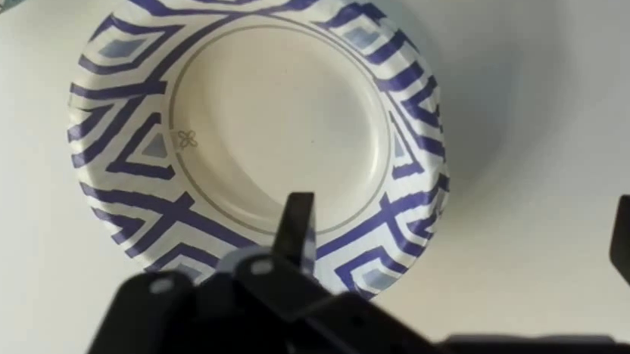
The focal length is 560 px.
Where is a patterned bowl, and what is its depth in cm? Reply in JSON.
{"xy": [254, 88], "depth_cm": 23.8}
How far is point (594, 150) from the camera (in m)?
0.239
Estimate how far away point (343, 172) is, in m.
0.249
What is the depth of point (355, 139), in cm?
24.2
